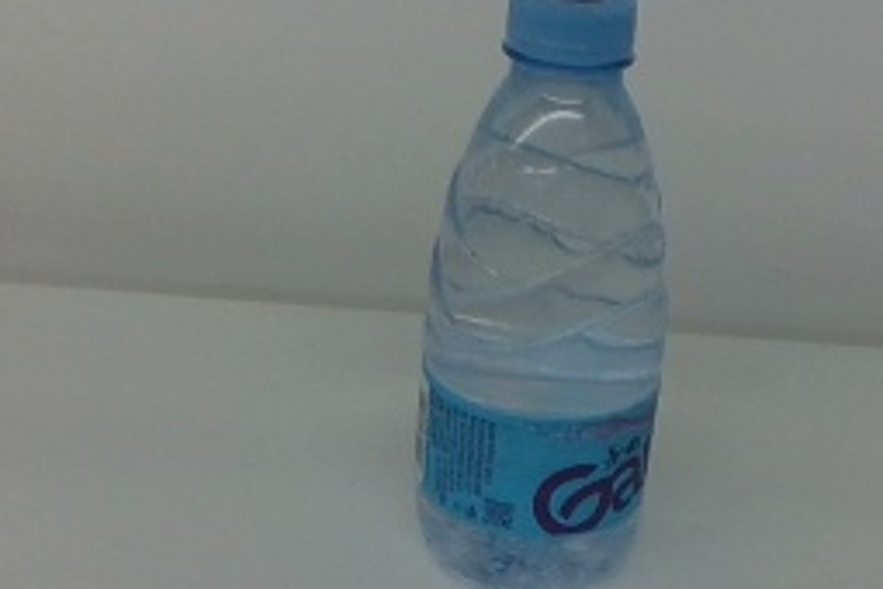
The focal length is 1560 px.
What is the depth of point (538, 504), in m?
0.40
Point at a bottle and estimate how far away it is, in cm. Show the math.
Location: (545, 285)
Endpoints: (429, 279), (661, 289)
Apparent size = sqrt((661 - 429)^2 + (289 - 279)^2) = 232 px
Physical size ≈ 6.0 cm
Depth = focal length * physical size / apparent size = 1560 * 6.0 / 232 = 40.3 cm
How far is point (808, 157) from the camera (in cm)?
62.3
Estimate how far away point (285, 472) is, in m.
0.50
